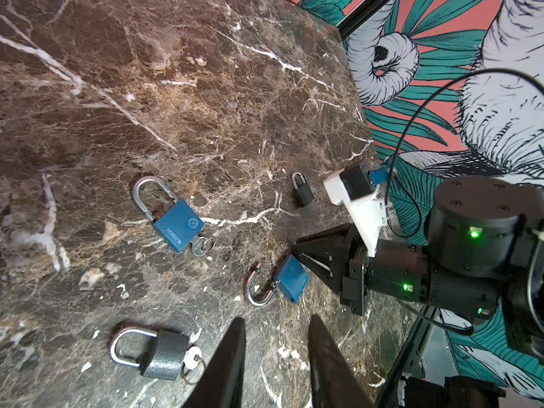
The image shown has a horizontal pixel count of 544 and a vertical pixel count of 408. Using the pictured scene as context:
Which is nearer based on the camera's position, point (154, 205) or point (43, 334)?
point (43, 334)

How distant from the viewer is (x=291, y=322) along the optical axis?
1.000 feet

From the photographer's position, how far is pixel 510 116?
0.460 m

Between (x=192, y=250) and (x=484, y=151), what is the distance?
0.631m

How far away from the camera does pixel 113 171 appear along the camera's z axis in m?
0.208

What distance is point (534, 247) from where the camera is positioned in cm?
16.0

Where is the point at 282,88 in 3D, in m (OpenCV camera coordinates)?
(0.017, -0.187, 0.389)

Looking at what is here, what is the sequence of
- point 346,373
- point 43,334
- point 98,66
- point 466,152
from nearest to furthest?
point 346,373
point 43,334
point 98,66
point 466,152

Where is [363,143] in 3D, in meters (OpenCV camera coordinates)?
(0.220, -0.137, 0.548)

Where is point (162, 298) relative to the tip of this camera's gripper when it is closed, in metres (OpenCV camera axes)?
(-0.101, 0.033, 0.119)

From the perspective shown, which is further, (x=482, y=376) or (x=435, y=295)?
(x=482, y=376)

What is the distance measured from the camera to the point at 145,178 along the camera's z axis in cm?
21.7

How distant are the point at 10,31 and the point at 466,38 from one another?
0.729 meters

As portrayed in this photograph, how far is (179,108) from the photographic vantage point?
26.1cm

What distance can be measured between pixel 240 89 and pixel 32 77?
214mm

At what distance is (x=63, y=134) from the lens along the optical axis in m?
0.189

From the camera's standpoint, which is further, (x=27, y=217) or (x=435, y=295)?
(x=435, y=295)

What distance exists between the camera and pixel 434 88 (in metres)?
0.539

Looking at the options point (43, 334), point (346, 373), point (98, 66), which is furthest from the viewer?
point (98, 66)

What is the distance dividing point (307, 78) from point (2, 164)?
44.1cm

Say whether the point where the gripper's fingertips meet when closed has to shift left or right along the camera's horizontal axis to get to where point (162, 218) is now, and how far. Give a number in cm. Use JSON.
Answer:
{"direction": "left", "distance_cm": 10.2}

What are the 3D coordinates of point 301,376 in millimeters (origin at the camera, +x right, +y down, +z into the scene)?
(37, 205, 298)

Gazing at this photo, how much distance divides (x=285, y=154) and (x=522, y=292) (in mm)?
288

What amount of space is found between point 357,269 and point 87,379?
0.770 feet

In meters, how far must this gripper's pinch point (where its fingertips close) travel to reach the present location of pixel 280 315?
0.218

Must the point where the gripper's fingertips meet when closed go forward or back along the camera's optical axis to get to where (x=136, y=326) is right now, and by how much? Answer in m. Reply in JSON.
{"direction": "forward", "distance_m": 0.103}

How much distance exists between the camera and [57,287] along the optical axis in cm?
17.2
